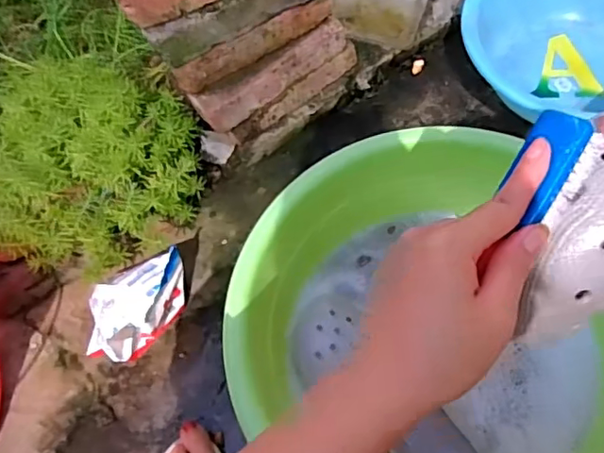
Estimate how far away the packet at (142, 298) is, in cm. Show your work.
Edge pixels: (86, 350), (185, 298)
Physical size: about 14.3 cm
Size in pixels = sqrt((185 - 86)^2 + (350 - 298)^2) = 112 px
Focal length: about 580 px
Depth = focal length * physical size / size in pixels = 580 * 14.3 / 112 = 74.1 cm
